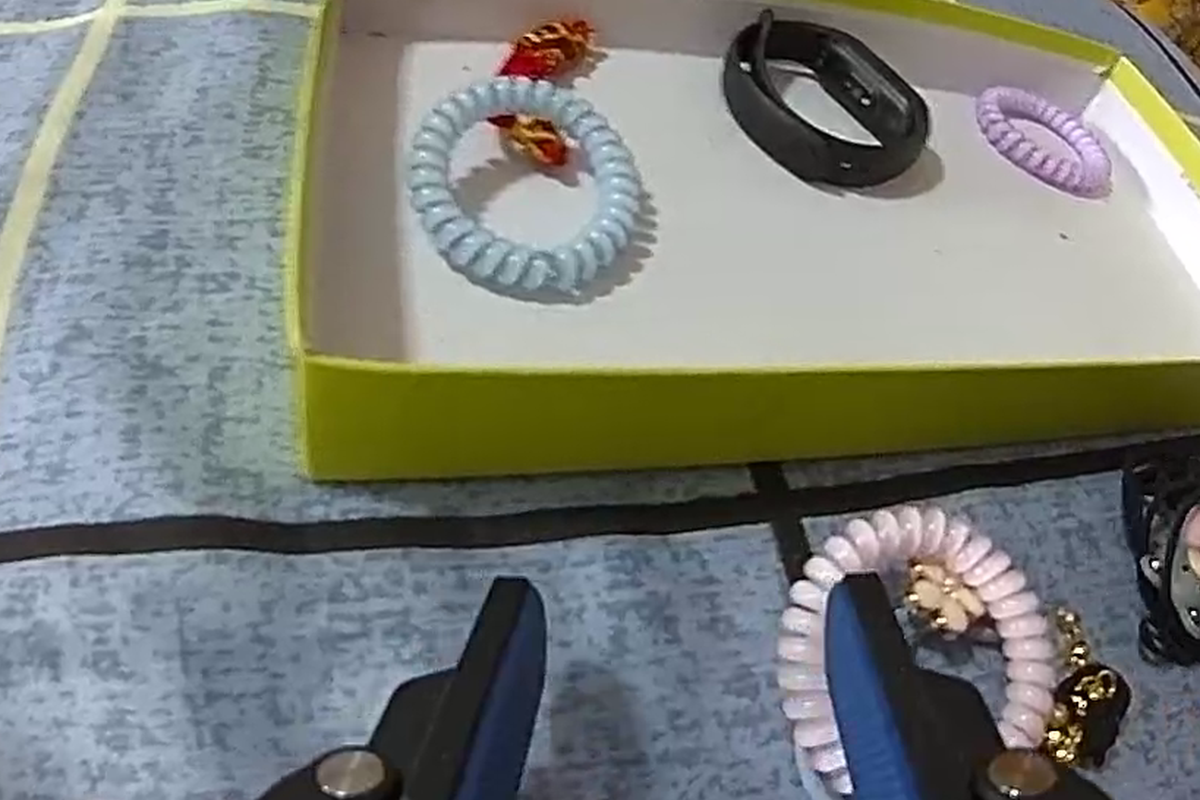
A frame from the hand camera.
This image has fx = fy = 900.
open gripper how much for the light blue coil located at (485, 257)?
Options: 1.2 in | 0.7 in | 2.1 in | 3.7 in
2.1 in
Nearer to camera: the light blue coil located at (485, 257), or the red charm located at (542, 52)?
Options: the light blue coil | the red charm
the light blue coil
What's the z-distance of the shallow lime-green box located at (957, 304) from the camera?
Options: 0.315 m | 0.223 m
0.223 m
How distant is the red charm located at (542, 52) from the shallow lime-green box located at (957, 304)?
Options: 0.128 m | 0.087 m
0.128 m
